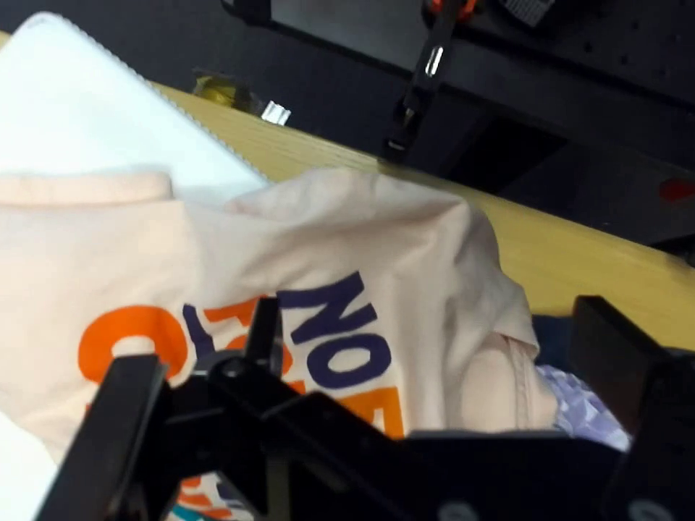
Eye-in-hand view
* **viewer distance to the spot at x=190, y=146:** 29 centimetres
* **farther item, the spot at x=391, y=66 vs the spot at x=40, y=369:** the spot at x=391, y=66
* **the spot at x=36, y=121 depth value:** 29 centimetres
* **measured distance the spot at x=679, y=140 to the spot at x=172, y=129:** 33 centimetres
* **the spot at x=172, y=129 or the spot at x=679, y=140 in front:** the spot at x=172, y=129
